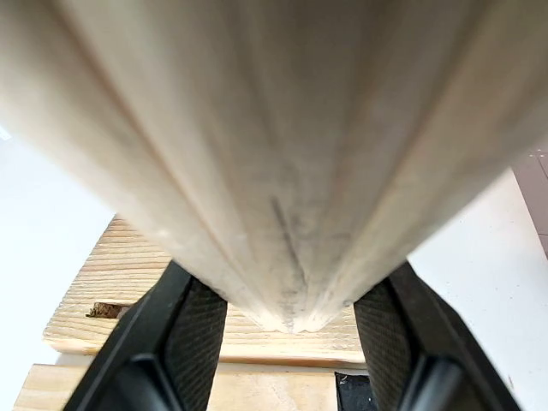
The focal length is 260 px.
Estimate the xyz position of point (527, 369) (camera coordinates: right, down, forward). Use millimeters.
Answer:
(151, 91, 156)

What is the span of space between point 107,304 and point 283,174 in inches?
8.41

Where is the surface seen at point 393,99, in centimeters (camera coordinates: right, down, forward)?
(1.6, -1.7, 3.7)

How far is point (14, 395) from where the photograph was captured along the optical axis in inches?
7.24

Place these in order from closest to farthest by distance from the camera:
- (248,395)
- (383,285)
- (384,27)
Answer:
(384,27) < (383,285) < (248,395)

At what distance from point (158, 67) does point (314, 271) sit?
0.162ft

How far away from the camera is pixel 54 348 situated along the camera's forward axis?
196mm

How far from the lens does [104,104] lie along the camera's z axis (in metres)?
0.039

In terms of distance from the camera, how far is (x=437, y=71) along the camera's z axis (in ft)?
0.116

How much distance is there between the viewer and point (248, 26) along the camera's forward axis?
0.105 feet

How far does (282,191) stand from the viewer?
46 mm

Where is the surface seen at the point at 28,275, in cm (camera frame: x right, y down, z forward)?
(-24.7, 5.2, 25.2)

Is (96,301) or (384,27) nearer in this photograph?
(384,27)

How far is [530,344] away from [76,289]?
32.9 centimetres

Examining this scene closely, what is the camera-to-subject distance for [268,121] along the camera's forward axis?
0.038 m

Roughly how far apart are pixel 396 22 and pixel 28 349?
1.000ft

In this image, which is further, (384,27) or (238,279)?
(238,279)

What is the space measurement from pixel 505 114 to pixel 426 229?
0.025 meters

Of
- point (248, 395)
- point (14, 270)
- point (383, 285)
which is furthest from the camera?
point (14, 270)

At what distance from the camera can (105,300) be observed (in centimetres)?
19.8

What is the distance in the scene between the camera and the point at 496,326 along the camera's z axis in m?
0.175

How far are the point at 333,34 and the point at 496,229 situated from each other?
25.8 centimetres
